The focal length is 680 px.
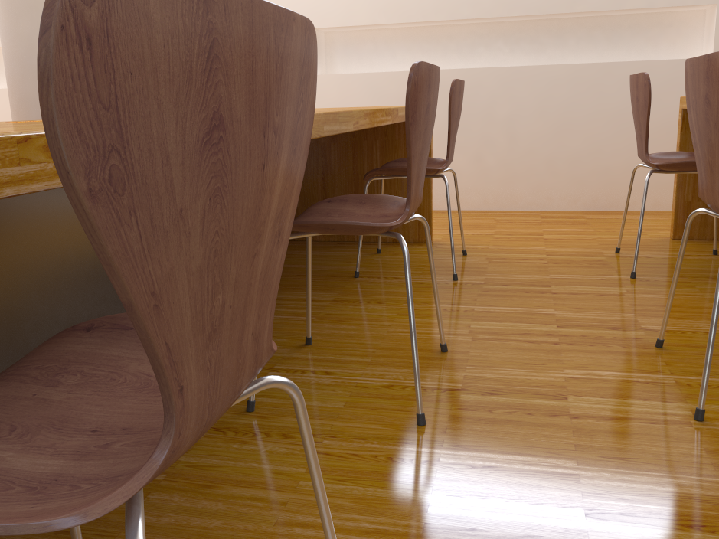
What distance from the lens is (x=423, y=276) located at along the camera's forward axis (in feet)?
8.14

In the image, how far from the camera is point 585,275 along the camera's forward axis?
7.94ft

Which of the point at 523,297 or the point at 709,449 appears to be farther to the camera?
the point at 523,297

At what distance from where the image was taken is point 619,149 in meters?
3.66

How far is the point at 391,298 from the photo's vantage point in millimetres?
2213

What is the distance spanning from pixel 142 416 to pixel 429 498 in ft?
2.12

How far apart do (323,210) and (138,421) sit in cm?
109

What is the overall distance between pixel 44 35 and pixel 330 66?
401 centimetres

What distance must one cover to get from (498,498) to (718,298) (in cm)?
59

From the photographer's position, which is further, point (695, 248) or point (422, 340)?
point (695, 248)

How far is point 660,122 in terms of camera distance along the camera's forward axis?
141 inches

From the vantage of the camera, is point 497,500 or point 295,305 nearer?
point 497,500

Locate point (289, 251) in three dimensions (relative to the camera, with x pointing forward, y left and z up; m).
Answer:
(2.97, 0.31, 0.08)

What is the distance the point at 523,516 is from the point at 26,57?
2111mm

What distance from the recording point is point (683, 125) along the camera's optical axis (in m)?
2.84

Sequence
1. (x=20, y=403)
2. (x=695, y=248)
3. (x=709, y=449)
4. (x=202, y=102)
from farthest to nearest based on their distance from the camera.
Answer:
1. (x=695, y=248)
2. (x=709, y=449)
3. (x=20, y=403)
4. (x=202, y=102)

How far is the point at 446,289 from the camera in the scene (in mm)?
2291

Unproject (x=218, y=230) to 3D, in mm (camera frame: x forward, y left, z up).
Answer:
(440, 91, 26)

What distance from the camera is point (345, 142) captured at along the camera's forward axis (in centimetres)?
303

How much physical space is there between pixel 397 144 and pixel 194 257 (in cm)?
263

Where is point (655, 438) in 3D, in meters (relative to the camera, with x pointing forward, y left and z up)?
(1.26, -0.55, -0.31)

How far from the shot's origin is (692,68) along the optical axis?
1393 mm

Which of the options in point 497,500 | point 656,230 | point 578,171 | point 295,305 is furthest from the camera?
point 578,171
